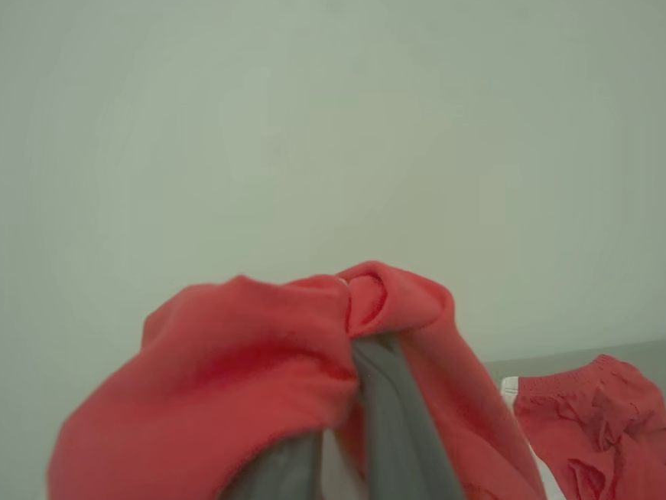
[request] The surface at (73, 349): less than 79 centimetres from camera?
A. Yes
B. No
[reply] A
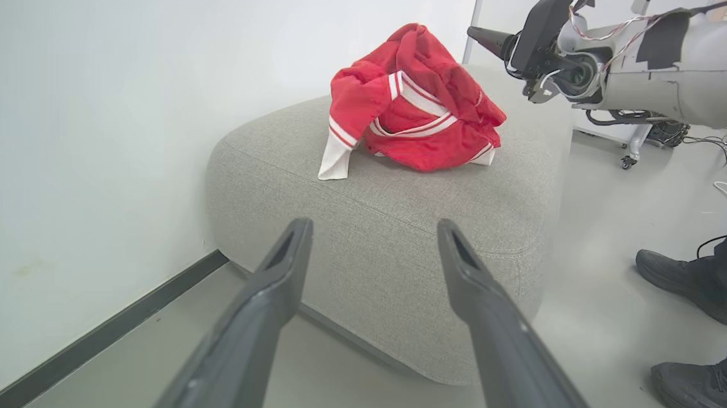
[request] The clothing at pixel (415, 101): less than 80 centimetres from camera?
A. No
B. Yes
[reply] B
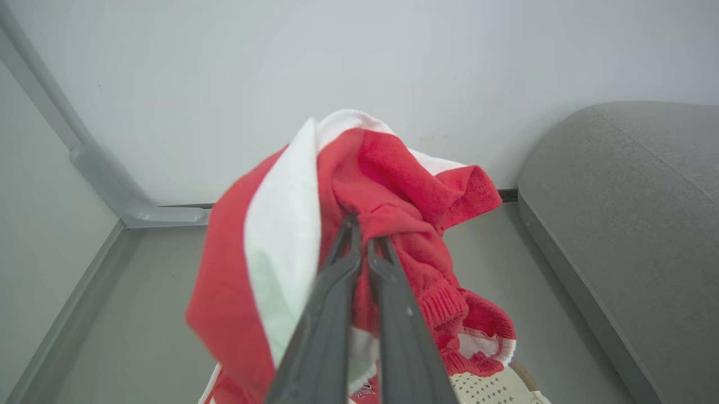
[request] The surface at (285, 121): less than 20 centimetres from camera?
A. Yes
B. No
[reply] B
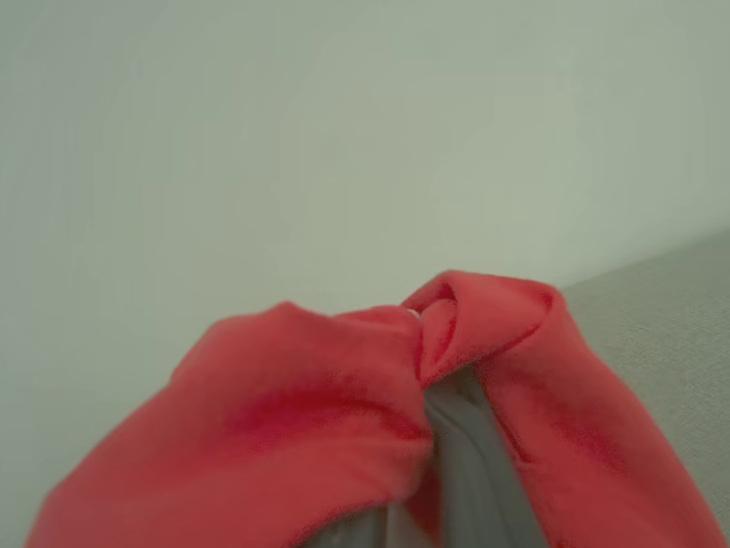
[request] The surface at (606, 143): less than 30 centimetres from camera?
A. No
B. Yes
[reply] A
